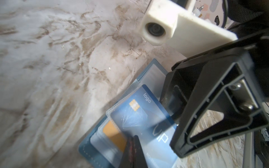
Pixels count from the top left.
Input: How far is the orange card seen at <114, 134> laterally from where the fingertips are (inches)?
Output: 0.7 in left
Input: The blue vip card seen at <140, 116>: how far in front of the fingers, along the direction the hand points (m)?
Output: 0.014 m
